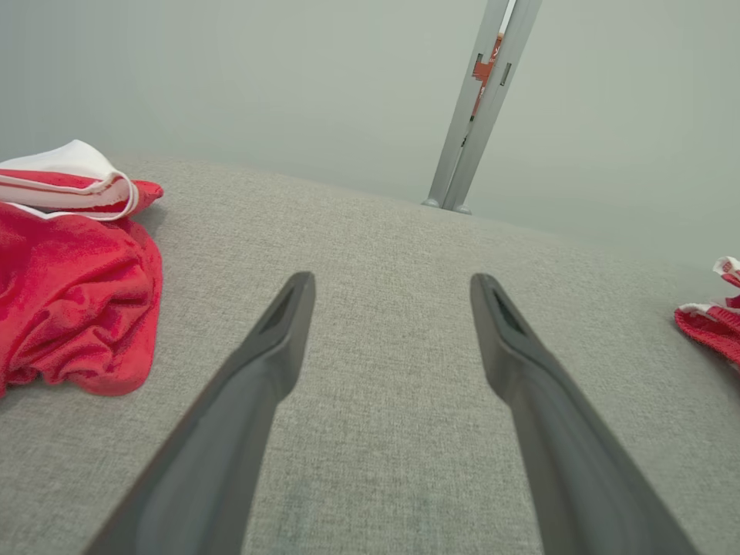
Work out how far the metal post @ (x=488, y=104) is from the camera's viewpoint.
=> The camera is 62.5cm from the metal post @ (x=488, y=104).
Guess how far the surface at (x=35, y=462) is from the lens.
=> That's 14.4cm.
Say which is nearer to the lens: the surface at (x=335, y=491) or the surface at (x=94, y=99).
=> The surface at (x=335, y=491), by the look of it.
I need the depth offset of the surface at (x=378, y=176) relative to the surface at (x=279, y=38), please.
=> About 13.3cm further away.
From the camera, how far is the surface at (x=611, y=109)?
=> Maybe 62.2cm.
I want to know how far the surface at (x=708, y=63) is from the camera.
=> About 57.1cm from the camera.
